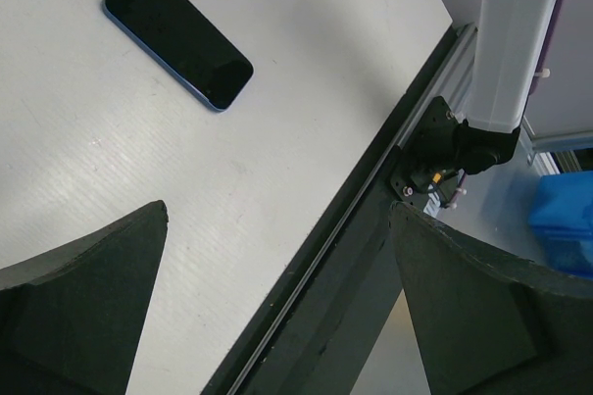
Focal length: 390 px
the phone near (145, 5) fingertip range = 290 mm
